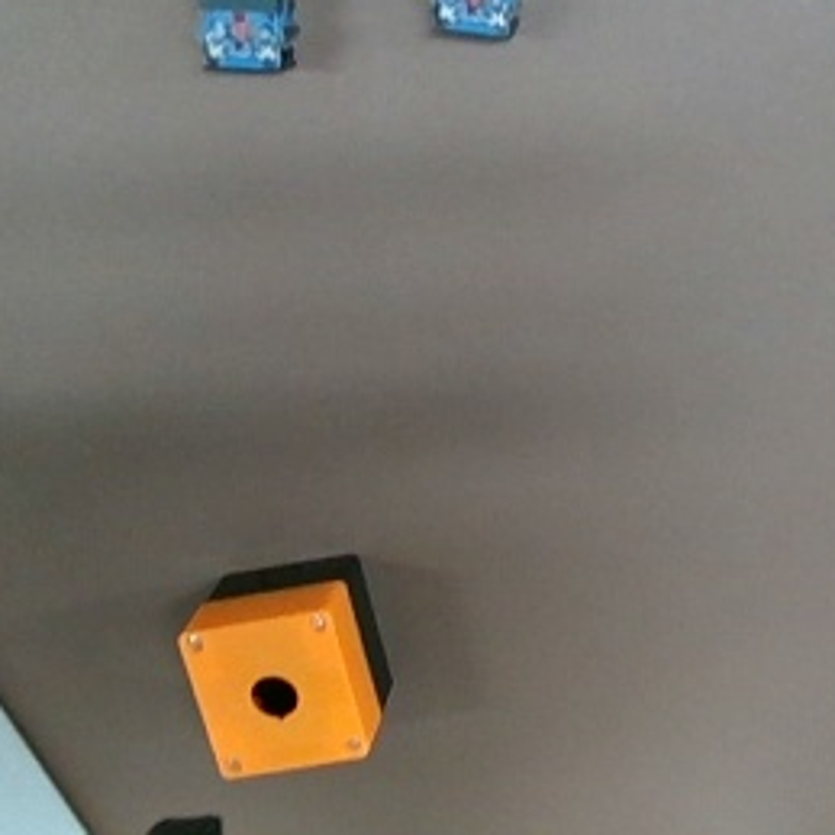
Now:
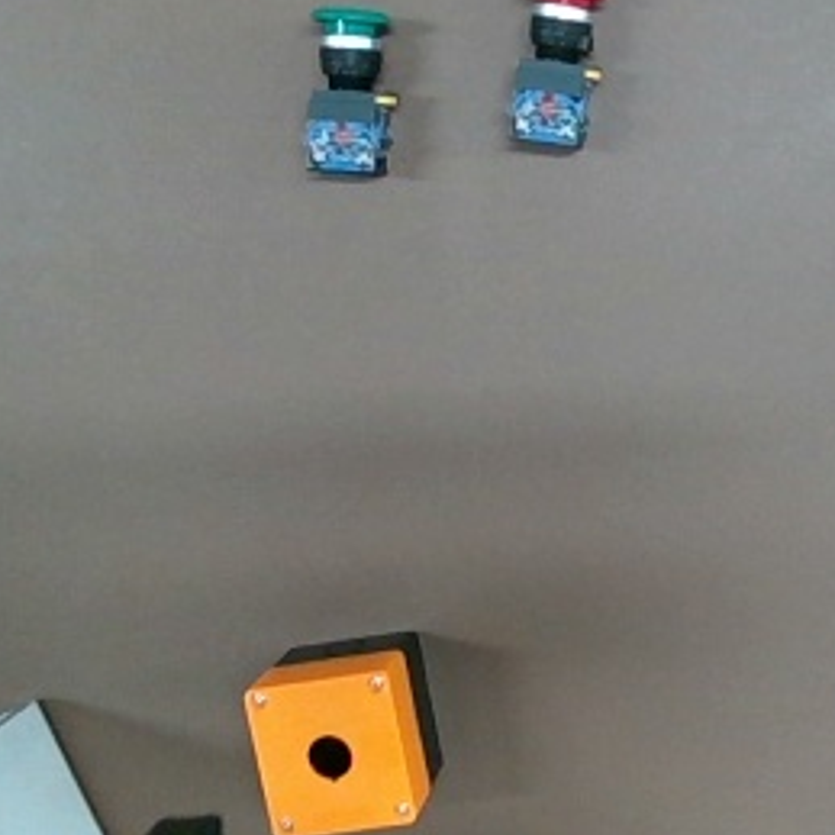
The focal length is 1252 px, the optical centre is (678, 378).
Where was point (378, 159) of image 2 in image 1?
[284, 52]
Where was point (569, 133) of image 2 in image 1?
[499, 22]
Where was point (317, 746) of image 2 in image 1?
[260, 686]
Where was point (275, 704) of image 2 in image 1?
[213, 646]
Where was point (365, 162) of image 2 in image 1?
[269, 57]
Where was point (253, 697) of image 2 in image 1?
[188, 640]
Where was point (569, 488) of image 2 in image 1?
[512, 404]
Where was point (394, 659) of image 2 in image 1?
[336, 592]
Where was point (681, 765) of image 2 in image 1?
[638, 677]
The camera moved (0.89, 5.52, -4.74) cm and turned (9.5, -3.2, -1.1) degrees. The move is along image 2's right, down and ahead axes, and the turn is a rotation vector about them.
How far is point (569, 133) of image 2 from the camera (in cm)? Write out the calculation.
Match in image 1: (499, 22)
Lens distortion: small
Without the rotation = (499, 22) rotated by (-9.5, 3.2, 1.1) degrees = (579, 237)
Disparity in y = 237 - 133 = 104 px
Pixels from centre = 237 - 378 = -141 px
Depth = (focal length × move down - pixels from centre × move ahead) / disparity = (1252 × 5.52 - (-141) × (-4.74)) / 104 = (6911.04 - 668.34) / 104 = 6242.7 / 104 = 60.0 cm
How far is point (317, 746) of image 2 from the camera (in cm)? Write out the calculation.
Match in image 1: (260, 686)
Lens distortion: small
Without the rotation = (260, 686) rotated by (-9.5, 3.2, 1.1) degrees = (307, 902)
Disparity in y = 902 - 746 = 156 px
Pixels from centre = 902 - 378 = 524 px
Depth = (focal length × move down - pixels from centre × move ahead) / disparity = (1252 × 5.52 - 524 × (-4.74)) / 156 = (6911.04 - (-2483.76)) / 156 = 9394.8 / 156 = 60.2 cm
